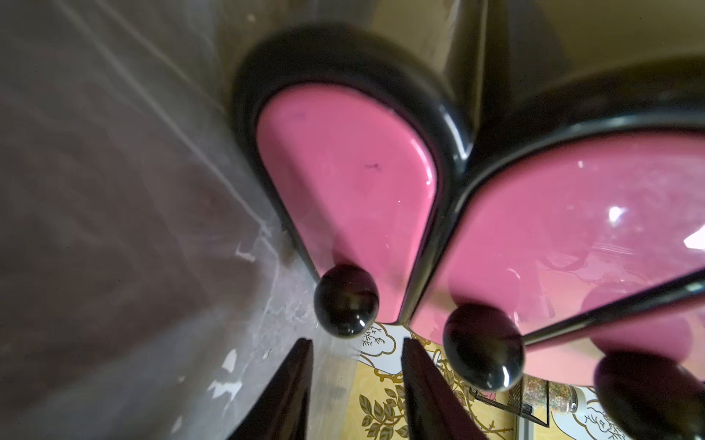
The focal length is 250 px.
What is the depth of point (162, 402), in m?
0.07
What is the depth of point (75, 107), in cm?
3.8
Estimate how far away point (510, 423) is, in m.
0.58
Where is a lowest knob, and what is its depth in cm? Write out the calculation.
Position in the image: (345, 300)
Edge pixels: (314, 300), (379, 300)
Apparent span = 379 - 314 = 65 px
Actual span ≈ 2.9 cm
Distance from the camera = focal length · actual span / apparent span = 250 · 2.9 / 65 = 11.2 cm
